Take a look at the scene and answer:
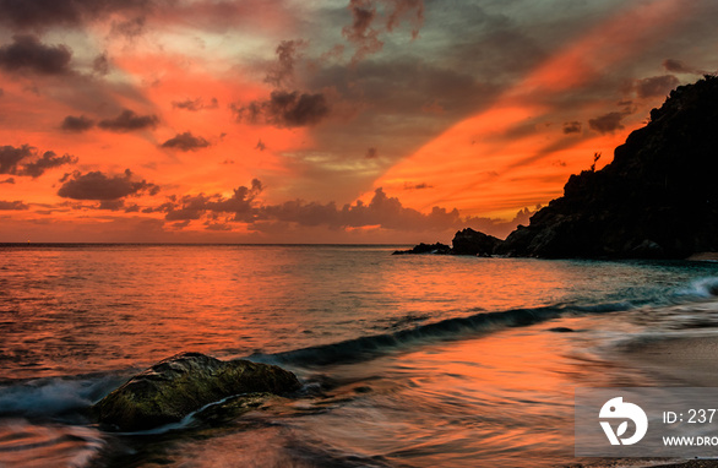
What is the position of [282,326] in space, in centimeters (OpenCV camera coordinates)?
(-232, 285, 1407)

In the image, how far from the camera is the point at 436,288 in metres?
26.8

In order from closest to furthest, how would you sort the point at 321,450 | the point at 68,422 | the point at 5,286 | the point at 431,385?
the point at 321,450 → the point at 68,422 → the point at 431,385 → the point at 5,286

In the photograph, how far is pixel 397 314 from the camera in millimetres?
16412

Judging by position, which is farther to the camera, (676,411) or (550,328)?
(550,328)

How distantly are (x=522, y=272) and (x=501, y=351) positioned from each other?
3044cm

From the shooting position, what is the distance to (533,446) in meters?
4.44

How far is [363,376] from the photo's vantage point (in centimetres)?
864

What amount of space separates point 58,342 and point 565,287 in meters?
23.3

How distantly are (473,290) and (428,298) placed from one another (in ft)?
14.2

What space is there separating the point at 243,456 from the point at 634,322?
1345cm

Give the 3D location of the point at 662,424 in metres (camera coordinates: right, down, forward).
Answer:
(3.29, 2.07, 4.77)

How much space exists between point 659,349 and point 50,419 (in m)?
11.1

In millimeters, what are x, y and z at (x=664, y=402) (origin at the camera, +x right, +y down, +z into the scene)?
(3938, 2175, 5663)

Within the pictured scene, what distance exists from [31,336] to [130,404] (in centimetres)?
826

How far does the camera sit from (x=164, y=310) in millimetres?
17227

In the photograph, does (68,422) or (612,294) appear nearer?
(68,422)

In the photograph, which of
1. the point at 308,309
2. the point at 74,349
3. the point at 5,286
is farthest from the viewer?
the point at 5,286

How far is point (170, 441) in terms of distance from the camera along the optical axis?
514cm

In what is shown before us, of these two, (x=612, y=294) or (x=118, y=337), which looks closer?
(x=118, y=337)

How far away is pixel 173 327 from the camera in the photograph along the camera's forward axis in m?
13.7

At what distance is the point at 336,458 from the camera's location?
4397mm

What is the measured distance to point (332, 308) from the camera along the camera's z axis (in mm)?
18064
